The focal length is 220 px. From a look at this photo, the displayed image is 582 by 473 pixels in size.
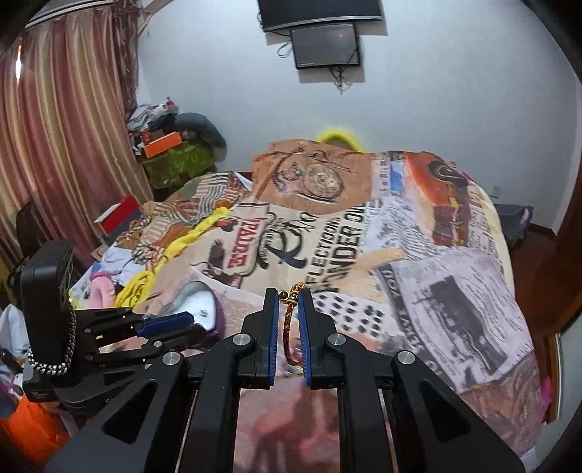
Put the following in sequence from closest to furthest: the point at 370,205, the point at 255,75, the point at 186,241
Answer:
the point at 370,205 → the point at 186,241 → the point at 255,75

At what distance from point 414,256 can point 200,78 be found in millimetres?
1866

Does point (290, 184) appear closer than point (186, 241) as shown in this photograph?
No

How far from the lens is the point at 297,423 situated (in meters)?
0.148

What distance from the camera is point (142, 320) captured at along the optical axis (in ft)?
0.552

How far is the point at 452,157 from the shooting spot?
107.4 centimetres

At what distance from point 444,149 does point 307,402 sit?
1532 mm

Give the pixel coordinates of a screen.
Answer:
(325, 45)

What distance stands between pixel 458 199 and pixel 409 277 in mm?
420

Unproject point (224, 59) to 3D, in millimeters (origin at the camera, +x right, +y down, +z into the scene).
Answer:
(-431, -1314, 1188)

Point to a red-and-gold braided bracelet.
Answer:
[288, 327]

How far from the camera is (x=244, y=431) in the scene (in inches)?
5.52

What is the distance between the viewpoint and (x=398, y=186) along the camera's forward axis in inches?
25.16

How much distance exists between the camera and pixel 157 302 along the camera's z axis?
0.334 m

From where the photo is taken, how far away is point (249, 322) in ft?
0.295

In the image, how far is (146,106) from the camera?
4.908 feet

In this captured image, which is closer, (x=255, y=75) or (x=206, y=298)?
(x=206, y=298)

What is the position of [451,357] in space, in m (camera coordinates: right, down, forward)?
(0.190, 0.133, 0.176)

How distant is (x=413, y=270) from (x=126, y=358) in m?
0.354
